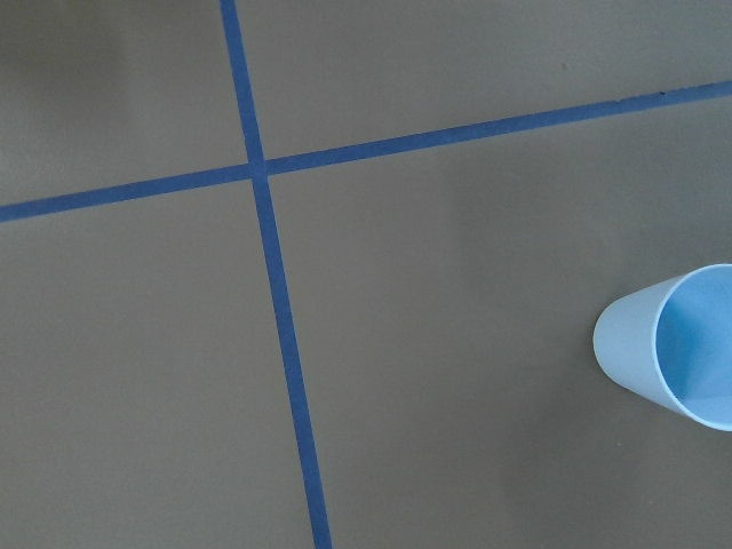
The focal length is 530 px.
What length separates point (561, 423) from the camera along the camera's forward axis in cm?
32.2

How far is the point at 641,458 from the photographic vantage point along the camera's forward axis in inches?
12.71

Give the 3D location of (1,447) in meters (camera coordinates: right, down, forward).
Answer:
(-0.212, 0.099, 0.307)

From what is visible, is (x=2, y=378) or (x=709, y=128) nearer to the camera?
(x=2, y=378)

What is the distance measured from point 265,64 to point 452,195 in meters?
0.14

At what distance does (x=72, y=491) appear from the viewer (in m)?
0.31

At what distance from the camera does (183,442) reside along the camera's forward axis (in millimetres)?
311

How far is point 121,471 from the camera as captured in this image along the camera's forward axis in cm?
30.9

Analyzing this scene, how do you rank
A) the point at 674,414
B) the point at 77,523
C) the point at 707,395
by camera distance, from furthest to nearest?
1. the point at 674,414
2. the point at 77,523
3. the point at 707,395

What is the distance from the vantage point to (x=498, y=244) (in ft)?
1.08

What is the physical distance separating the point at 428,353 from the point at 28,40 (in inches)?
12.38

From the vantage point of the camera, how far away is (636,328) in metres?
0.27

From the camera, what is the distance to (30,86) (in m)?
0.33

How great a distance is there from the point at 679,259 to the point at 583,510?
0.546ft

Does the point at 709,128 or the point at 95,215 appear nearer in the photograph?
the point at 95,215

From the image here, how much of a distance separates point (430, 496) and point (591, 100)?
0.877ft

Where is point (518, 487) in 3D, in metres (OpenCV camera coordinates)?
(0.091, 0.126, 0.318)

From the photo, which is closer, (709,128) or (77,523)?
(77,523)

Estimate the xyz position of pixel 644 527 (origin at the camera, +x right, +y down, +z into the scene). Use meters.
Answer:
(0.168, 0.151, 0.320)

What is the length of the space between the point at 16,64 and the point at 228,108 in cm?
13.3

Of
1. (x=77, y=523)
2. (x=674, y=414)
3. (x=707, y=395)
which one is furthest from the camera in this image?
(x=674, y=414)

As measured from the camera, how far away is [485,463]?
0.32m

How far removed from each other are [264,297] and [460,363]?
0.409 feet
